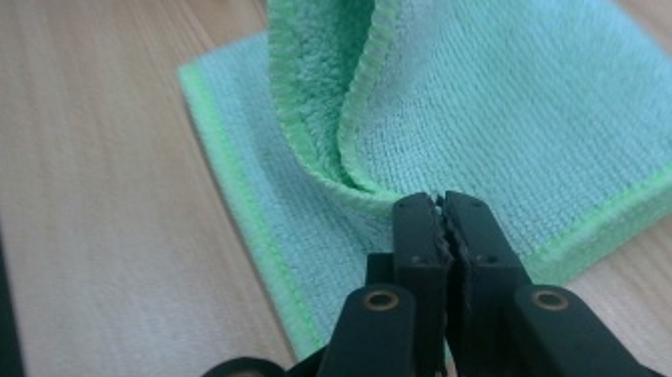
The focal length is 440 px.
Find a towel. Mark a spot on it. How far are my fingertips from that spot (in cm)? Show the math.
Where the fingertips would meet: pixel (433, 229), depth ≈ 11.2 cm
Towel: pixel (468, 79), depth ≈ 13.9 cm
Forward = object depth - fingertip depth = 13.9 - 11.2 = 2.7 cm
Right of the fingertips ≈ 1.4 cm
Down from the fingertips ≈ -4.6 cm
Straight-line distance = √(forward² + right² + down²) = √(2.7² + 1.4² + (-4.6)²) = 5.5 cm
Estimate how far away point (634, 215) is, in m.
0.107
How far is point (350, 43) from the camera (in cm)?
12.3
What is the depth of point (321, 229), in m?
0.120
